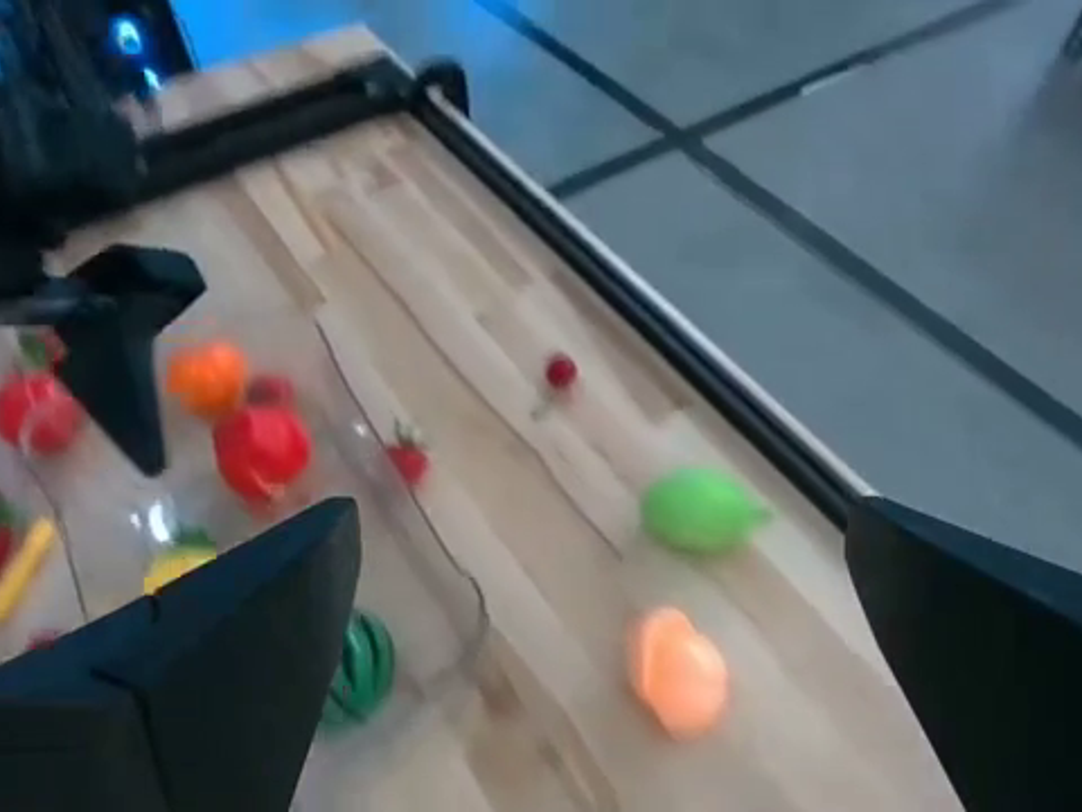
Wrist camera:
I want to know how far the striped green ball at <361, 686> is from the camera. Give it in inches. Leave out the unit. 14.1
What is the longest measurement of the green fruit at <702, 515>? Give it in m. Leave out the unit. 0.079
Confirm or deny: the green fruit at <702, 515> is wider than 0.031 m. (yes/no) yes
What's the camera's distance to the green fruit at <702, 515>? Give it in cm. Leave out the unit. 44.3
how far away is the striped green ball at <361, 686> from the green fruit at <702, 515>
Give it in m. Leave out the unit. 0.214
